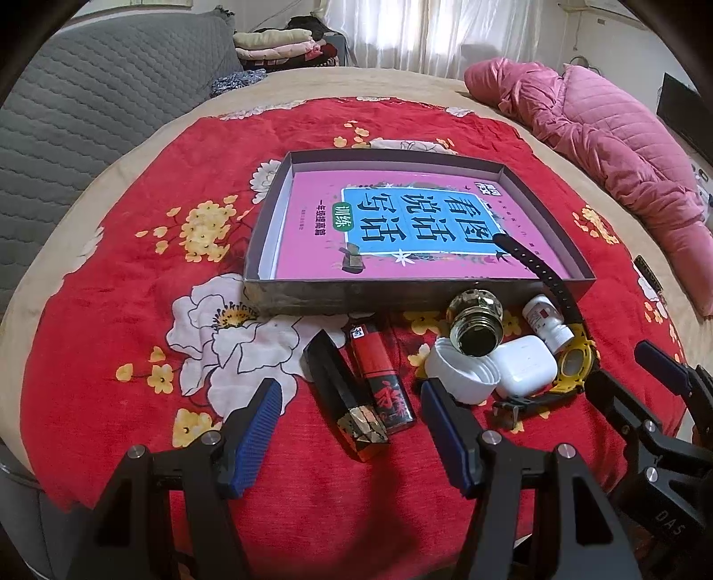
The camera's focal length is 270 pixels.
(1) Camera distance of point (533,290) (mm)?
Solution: Close to 186 millimeters.
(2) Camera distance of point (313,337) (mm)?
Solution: Close to 191 millimeters.
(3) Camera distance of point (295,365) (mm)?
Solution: Close to 176 millimeters.
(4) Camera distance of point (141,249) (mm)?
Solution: Close to 224 millimeters.
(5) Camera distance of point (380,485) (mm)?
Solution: Close to 131 millimeters.
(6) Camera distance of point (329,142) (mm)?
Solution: Close to 359 millimeters.
